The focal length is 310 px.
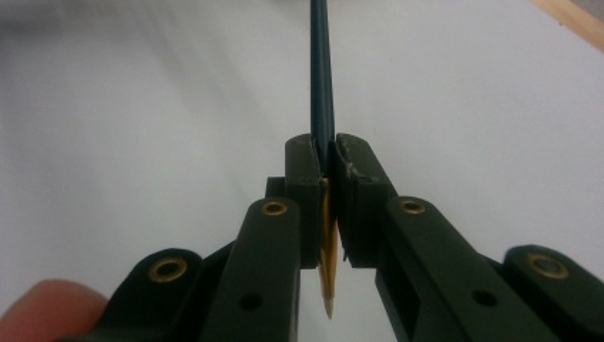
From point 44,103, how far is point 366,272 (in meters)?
0.218

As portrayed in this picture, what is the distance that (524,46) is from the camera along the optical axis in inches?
10.94

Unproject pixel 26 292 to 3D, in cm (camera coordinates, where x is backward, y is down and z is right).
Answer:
(-13.6, 5.4, -12.2)

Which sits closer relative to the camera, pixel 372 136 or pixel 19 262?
pixel 19 262

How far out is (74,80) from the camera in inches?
7.91

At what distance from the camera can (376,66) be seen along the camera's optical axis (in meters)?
0.242

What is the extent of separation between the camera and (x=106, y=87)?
20.1 cm

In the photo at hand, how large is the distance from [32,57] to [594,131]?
40.8cm

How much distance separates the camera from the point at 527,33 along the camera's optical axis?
0.288 meters

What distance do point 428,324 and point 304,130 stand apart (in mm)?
160

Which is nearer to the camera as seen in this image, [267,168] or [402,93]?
[267,168]

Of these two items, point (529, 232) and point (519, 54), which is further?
point (519, 54)

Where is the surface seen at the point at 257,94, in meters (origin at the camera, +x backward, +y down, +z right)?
(-0.214, -0.052, -0.031)

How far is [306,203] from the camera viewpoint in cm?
8.0

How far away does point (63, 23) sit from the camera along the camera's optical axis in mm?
223

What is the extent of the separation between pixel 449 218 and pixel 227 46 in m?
0.196

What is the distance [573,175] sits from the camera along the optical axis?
0.696 ft

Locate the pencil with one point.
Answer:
(322, 86)
